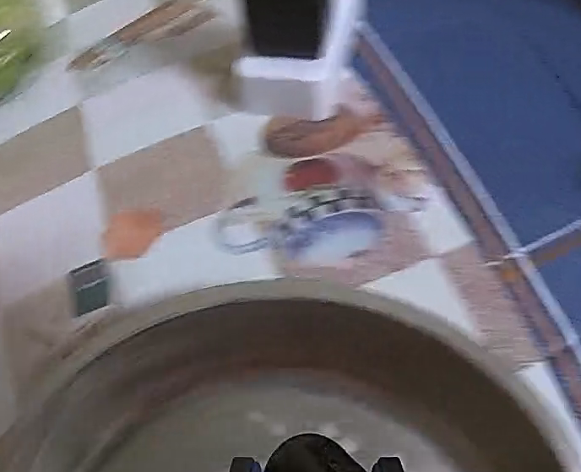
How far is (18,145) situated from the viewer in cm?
28.8

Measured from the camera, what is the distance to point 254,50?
254 millimetres

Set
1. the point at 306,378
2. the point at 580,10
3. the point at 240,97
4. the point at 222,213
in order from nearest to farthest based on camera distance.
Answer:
1. the point at 306,378
2. the point at 222,213
3. the point at 240,97
4. the point at 580,10

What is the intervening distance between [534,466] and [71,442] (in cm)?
17.4

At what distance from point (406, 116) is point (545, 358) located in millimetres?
142

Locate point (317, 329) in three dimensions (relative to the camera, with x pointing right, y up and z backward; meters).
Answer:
(0.010, -0.034, -0.187)

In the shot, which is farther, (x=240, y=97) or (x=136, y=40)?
(x=136, y=40)

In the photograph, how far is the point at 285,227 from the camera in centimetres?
23.6

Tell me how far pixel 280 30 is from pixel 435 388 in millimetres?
176

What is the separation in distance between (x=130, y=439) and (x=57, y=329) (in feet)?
0.219

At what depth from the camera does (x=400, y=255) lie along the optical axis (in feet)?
0.735

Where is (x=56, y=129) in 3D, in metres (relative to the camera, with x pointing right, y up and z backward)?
(-0.141, 0.070, -0.290)

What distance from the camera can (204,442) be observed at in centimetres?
18.8

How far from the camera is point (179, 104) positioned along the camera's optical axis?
287 millimetres

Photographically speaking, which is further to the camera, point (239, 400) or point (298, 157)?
point (298, 157)

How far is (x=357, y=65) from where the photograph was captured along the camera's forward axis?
0.291 meters

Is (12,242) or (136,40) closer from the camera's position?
(12,242)

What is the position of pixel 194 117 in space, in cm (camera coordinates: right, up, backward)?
(-5.3, 6.7, -28.0)

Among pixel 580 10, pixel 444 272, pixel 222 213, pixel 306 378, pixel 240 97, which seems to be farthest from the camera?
pixel 580 10

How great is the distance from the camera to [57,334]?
0.219 meters

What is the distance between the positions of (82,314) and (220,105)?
0.445 feet

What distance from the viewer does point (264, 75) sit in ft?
0.831

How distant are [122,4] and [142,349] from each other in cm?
29.0
